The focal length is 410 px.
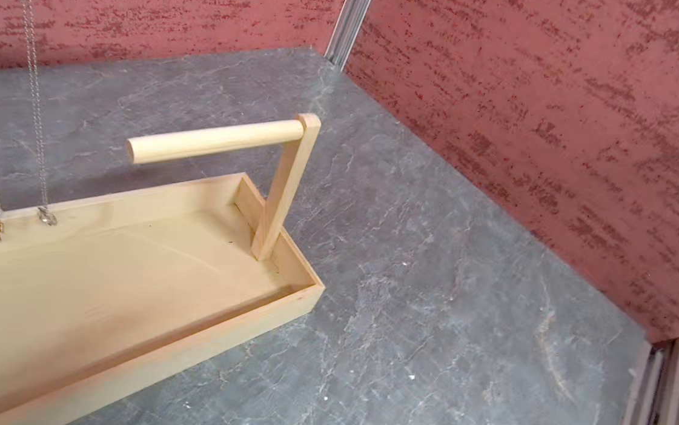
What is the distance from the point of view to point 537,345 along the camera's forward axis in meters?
0.500

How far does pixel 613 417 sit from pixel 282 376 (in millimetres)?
380

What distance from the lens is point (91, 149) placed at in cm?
40.7

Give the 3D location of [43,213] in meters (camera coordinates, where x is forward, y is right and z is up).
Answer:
(0.293, -0.231, 0.000)

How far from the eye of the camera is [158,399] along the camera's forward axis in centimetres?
27.6

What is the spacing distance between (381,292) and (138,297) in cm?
24.8

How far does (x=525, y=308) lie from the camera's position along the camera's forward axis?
0.539 meters

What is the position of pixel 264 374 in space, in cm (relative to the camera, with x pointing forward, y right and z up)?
(32.5, -6.3, -12.5)

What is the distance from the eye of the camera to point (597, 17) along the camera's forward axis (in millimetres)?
618

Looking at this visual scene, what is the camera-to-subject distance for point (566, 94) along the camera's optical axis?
26.03 inches

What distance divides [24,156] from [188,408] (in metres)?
0.282

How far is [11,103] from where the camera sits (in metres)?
0.402

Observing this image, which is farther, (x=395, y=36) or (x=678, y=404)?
(x=395, y=36)

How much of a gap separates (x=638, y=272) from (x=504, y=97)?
319mm

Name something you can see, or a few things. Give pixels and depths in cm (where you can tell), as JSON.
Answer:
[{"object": "thin chain", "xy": [29, 34]}, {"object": "jewelry display stand", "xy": [93, 396], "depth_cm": 24.1}]

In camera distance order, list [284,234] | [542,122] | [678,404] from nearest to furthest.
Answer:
[284,234] < [678,404] < [542,122]

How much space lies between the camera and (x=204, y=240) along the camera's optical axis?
387mm

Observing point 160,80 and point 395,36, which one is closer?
point 160,80
